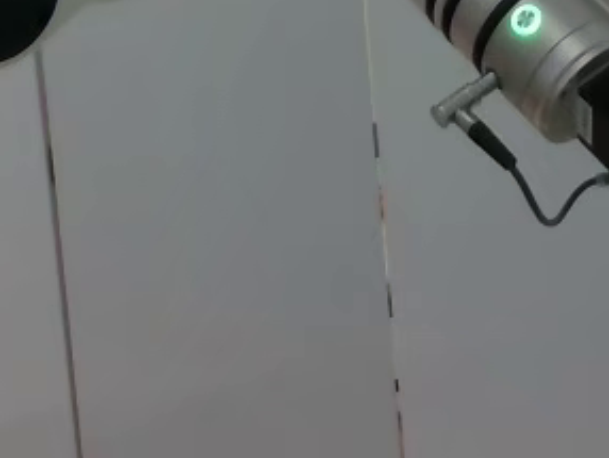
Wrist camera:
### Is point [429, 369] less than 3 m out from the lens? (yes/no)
yes

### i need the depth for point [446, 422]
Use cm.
165.9 cm

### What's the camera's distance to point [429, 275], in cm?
162.2 cm

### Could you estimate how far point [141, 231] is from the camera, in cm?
162.9 cm

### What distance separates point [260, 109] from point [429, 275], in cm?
29.6 cm

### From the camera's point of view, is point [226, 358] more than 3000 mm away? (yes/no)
no

